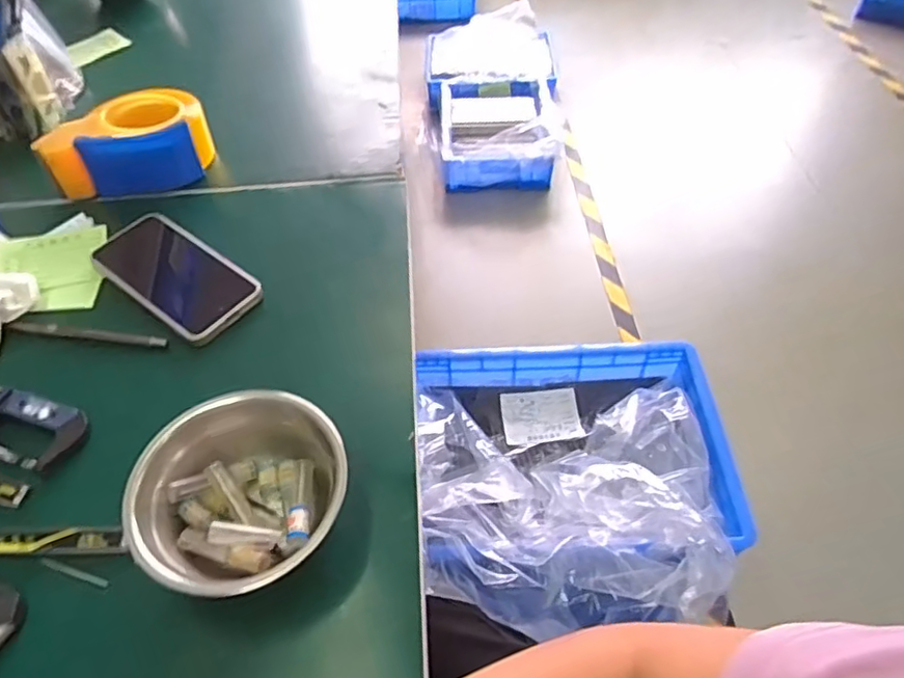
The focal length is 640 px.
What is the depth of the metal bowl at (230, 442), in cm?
40.4
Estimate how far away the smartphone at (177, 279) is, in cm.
55.1
